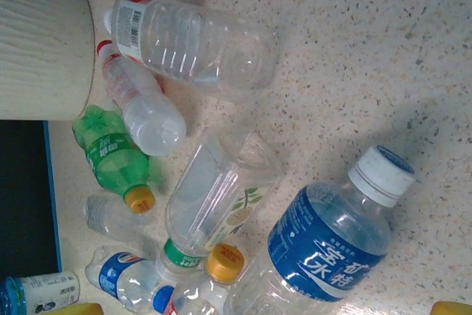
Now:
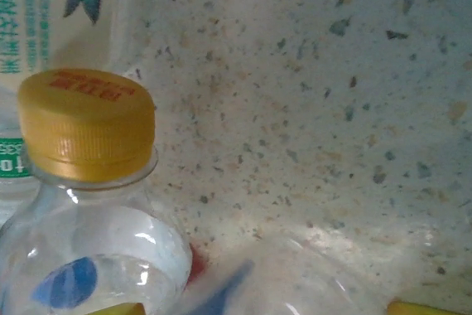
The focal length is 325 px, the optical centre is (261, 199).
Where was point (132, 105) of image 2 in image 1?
[235, 258]
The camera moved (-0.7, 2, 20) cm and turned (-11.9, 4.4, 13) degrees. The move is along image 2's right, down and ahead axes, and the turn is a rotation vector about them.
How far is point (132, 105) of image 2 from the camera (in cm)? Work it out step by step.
Same point in image 1: (235, 258)
Lens distortion: small
Corrected for the turn = (235, 258) rotated by (11.9, -4.4, -13) degrees = (217, 198)
Disparity in y = 198 - 105 = 93 px
Pixels from centre = 198 - 199 = -1 px
Depth = (focal length * move down - pixels from centre * move ahead) / disparity = (325 * 2 - (-1) * 20) / 93 = (650 - (-20)) / 93 = 670 / 93 = 7.2 cm
